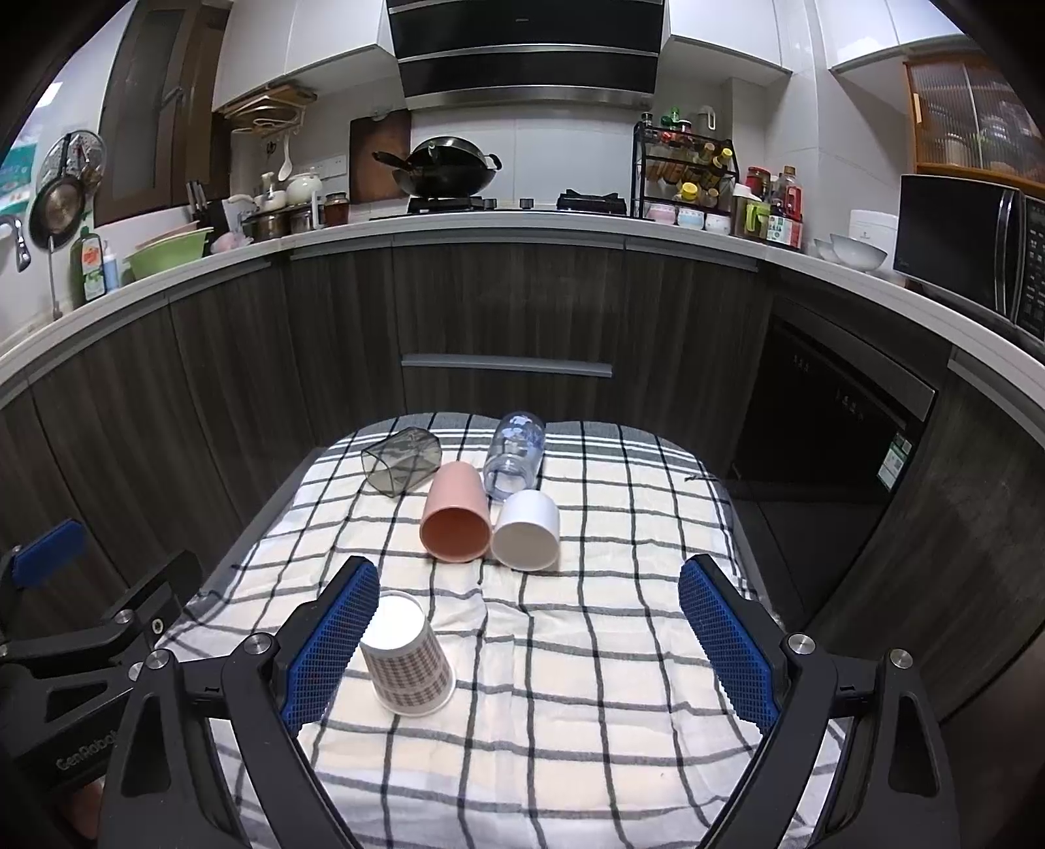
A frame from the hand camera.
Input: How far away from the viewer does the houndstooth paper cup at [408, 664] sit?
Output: 24.0cm
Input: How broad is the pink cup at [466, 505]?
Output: 6.5cm
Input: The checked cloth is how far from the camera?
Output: 26.7cm
